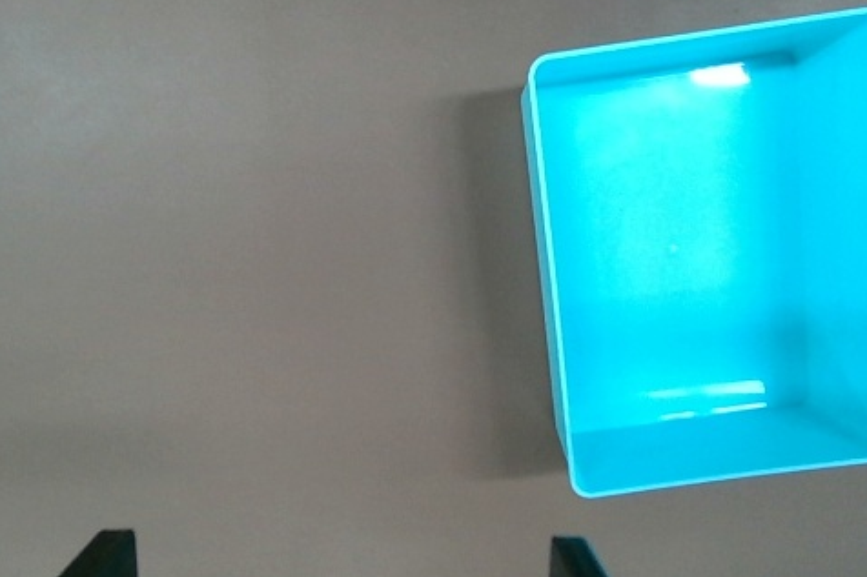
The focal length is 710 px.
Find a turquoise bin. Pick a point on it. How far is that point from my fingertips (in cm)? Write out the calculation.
Where the fingertips would meet: at (349, 550), depth ~ 16.4 cm
Turquoise bin: at (713, 164), depth ~ 57.8 cm
Ahead = object depth - fingertip depth = 57.8 - 16.4 = 41.4 cm
Right of the fingertips ~ 27.2 cm
Down from the fingertips ~ -16.7 cm
Straight-line distance = sqrt(ahead**2 + right**2 + down**2) = sqrt(41.4**2 + 27.2**2 + (-16.7)**2) = 52.3 cm
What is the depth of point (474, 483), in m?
0.63
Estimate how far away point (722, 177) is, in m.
0.58
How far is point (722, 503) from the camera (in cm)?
62.9
